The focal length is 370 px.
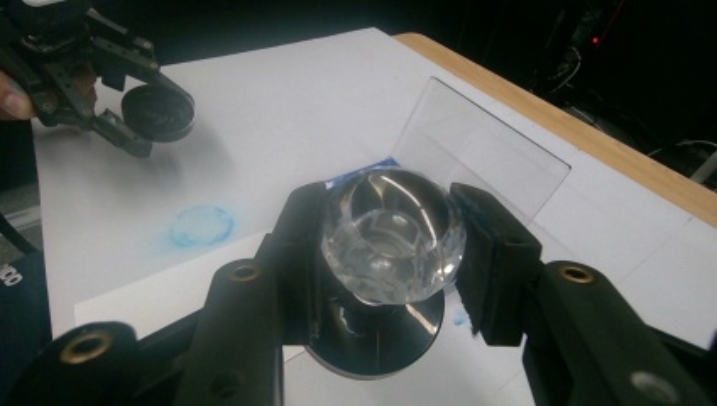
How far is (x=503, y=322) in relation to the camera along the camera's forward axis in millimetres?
79

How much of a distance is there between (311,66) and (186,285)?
357 mm

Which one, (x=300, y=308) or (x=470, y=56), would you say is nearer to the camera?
(x=300, y=308)

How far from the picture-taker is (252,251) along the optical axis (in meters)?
0.282

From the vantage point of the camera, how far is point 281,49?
0.542 metres

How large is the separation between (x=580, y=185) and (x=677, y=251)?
94mm

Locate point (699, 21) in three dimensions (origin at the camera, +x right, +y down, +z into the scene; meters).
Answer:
(1.247, -0.663, 1.340)

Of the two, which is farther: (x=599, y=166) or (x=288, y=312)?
(x=599, y=166)

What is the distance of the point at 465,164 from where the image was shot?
0.975 ft

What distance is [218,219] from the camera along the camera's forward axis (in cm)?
30.3

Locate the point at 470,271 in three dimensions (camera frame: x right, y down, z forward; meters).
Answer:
(0.027, 0.016, 0.088)

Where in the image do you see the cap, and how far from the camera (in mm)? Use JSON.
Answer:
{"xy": [159, 114], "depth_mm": 303}

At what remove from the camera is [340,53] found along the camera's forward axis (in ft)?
1.799

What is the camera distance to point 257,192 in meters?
0.329

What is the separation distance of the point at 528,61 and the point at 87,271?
1648 mm

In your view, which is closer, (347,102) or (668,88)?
(347,102)

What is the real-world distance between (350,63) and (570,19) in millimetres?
1525

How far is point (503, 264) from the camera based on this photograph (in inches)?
2.95
